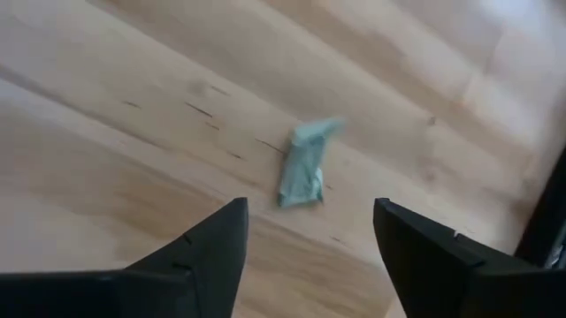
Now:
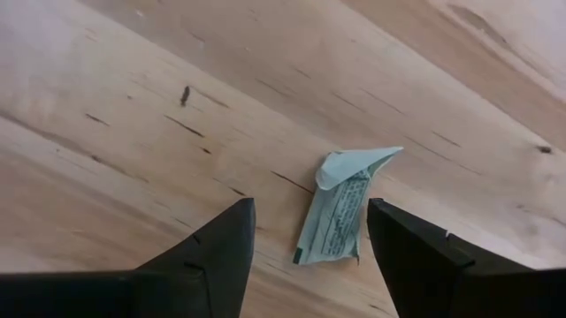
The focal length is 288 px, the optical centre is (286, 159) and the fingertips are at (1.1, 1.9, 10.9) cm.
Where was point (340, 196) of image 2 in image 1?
[307, 155]
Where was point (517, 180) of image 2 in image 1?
[417, 142]
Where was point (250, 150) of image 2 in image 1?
[244, 126]
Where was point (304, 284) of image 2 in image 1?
[285, 224]
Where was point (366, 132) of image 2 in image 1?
[317, 109]
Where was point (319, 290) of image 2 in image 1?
[296, 228]
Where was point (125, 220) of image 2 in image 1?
[156, 182]
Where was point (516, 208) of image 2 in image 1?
[419, 161]
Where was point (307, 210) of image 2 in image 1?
[284, 167]
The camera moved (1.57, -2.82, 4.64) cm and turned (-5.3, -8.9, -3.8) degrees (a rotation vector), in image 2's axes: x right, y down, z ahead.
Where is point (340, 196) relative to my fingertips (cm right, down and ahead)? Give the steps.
Same point in image 1: (307, 155)
Lens distortion: small
Without the rotation = (307, 155) rotated by (5.3, 8.9, 3.8) degrees = (354, 131)
Disparity in y = 131 - 196 = -65 px
Pixels from centre = 131 - 159 = -28 px
Depth = (focal length * move down - pixels from centre * move ahead) / disparity = (288 * (-2.82) - (-28) * 4.64) / (-65) = (-812.16 - (-129.92)) / (-65) = -682.24 / (-65) = 10.5 cm
Right of the camera = (x - centre x) * depth / focal length = (340 - 286) * 10.5 / 288 = 2.0 cm
Down from the camera = (y - centre y) * depth / focal length = (196 - 159) * 10.5 / 288 = 1.3 cm
From the fingertips = (right, down, depth) - fingertips = (2.0, 1.3, 10.5) - (1.1, 1.9, 10.9) = (0.9, -0.6, -0.4) cm
Between the fingers? yes
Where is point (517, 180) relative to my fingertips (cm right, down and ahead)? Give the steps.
Same point in image 1: (417, 142)
Lens distortion: small
Without the rotation = (417, 142) rotated by (5.3, 8.9, 3.8) degrees = (479, 123)
Disparity in y = 123 - 180 = -57 px
Pixels from centre = 123 - 159 = -36 px
Depth = (focal length * move down - pixels from centre * move ahead) / disparity = (288 * (-2.82) - (-36) * 4.64) / (-57) = (-812.16 - (-167.04)) / (-57) = -645.12 / (-57) = 11.3 cm
Right of the camera = (x - centre x) * depth / focal length = (517 - 286) * 11.3 / 288 = 9.1 cm
Down from the camera = (y - centre y) * depth / focal length = (180 - 159) * 11.3 / 288 = 0.8 cm
From the fingertips = (right, down, depth) - fingertips = (9.1, 0.8, 11.3) - (1.1, 1.9, 10.9) = (8.0, -1.1, 0.4) cm
Between the fingers? no
